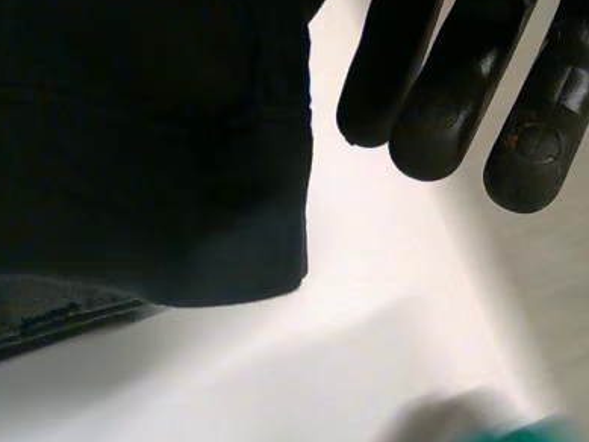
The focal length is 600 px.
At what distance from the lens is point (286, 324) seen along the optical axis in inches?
13.28

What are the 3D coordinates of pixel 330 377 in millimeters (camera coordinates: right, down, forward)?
(22, 90, 348)

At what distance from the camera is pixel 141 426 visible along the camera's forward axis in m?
0.257

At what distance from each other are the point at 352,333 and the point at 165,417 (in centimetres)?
14.4

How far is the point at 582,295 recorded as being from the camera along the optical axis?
23.59 inches

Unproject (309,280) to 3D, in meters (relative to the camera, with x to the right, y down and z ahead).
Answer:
(0.010, 0.036, 0.364)

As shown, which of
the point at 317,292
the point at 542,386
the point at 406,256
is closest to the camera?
the point at 317,292

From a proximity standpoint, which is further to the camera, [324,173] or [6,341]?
[324,173]

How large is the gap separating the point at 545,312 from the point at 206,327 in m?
0.454

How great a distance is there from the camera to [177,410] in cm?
27.1

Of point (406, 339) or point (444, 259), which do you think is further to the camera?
point (444, 259)

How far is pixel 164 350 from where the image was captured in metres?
0.276

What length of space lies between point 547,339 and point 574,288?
6.3 cm

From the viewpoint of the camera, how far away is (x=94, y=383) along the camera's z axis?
249 millimetres

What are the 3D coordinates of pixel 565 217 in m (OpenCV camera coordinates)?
(0.277, -0.004, 0.589)

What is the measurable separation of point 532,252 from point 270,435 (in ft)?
1.378

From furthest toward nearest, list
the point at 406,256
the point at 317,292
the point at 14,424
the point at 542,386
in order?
the point at 542,386 → the point at 406,256 → the point at 317,292 → the point at 14,424

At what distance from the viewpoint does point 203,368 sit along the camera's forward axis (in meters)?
0.288

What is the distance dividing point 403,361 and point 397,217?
116 mm

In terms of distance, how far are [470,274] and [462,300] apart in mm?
36

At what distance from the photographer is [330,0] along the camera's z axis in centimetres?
50.8

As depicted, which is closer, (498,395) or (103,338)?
(103,338)

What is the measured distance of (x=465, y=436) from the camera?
36.7cm
